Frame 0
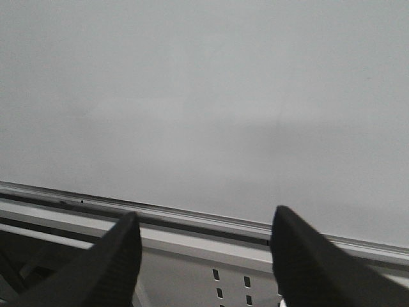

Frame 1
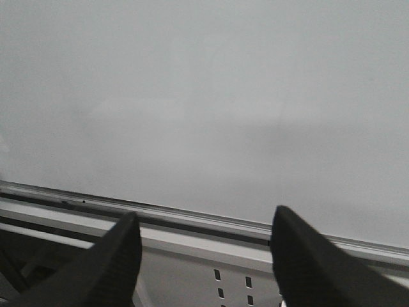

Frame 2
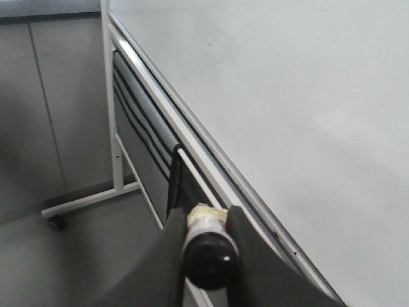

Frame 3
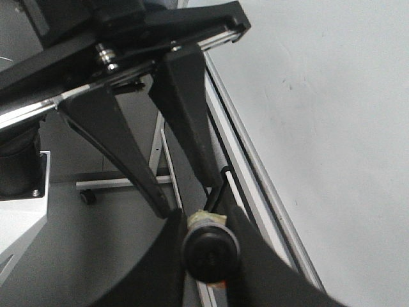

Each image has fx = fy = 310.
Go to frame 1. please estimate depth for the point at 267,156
Approximately 25 centimetres
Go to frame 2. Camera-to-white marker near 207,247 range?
Approximately 9 centimetres
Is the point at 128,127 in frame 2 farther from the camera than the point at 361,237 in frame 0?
Yes
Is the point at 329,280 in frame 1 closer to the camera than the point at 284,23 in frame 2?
Yes
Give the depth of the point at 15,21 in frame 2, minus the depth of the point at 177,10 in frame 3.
55 centimetres
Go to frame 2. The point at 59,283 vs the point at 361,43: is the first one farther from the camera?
Yes
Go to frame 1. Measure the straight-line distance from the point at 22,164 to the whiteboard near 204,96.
Approximately 26 centimetres
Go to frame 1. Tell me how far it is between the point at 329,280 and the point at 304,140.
Approximately 18 centimetres
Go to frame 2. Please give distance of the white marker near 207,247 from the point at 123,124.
Approximately 84 centimetres
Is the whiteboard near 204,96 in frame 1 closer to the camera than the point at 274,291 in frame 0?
Yes
